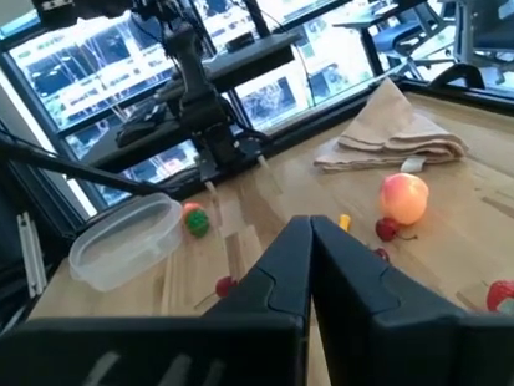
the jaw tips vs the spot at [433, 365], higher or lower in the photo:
Higher
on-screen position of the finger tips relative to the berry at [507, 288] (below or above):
Above
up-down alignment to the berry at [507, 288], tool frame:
11.1 centimeters down
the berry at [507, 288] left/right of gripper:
Right
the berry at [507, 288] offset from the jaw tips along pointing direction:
12.0 centimeters
